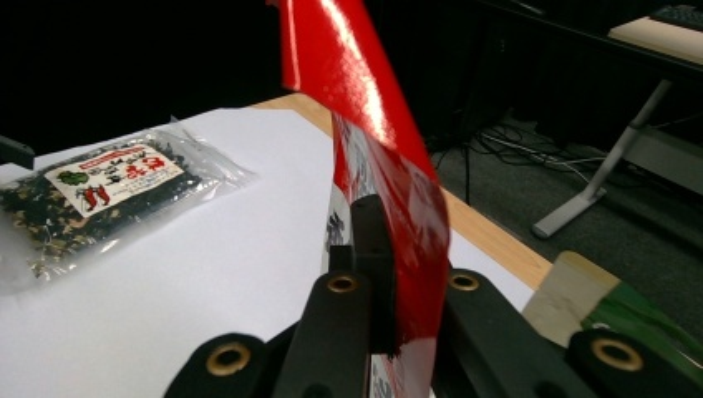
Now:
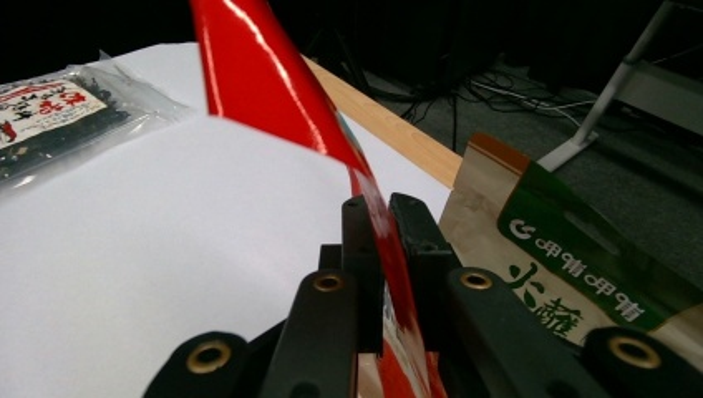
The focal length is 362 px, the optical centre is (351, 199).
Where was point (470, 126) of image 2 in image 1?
[481, 178]
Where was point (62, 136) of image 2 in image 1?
[147, 201]
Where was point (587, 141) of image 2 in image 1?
[596, 197]
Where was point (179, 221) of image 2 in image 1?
[256, 286]
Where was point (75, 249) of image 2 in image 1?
[166, 311]
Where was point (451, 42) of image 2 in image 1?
[466, 99]
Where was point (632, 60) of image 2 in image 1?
[638, 125]
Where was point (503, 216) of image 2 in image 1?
[584, 318]
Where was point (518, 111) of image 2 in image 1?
[527, 165]
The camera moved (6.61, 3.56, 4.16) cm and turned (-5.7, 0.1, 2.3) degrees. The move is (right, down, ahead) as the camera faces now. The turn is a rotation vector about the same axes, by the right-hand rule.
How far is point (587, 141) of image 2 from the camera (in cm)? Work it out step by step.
Same point in image 1: (596, 197)
Lens distortion: small
Without the rotation = (596, 197) rotated by (5.7, -0.1, -2.3) degrees = (596, 151)
Parallax in y = 151 − 141 = 10 px
Pixels from centre = 151 − 199 = -48 px
Depth = (focal length × move down − pixels from centre × move ahead) / parallax = (362 × 3.56 − (-48) × 4.16) / 10 = (1288.72 − (-199.68)) / 10 = 1488.4 / 10 = 148.8 cm
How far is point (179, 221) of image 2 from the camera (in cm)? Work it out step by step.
Same point in image 1: (256, 286)
Lens distortion: small
Without the rotation = (256, 286) rotated by (5.7, -0.1, -2.3) degrees = (260, 252)
Parallax in x = 260 − 179 = 81 px
Pixels from centre = 260 − 351 = -91 px
Depth = (focal length × move right − pixels from centre × move ahead) / parallax = (362 × 6.61 − (-91) × 4.16) / 81 = (2392.82 − (-378.56)) / 81 = 2771.38 / 81 = 34.2 cm
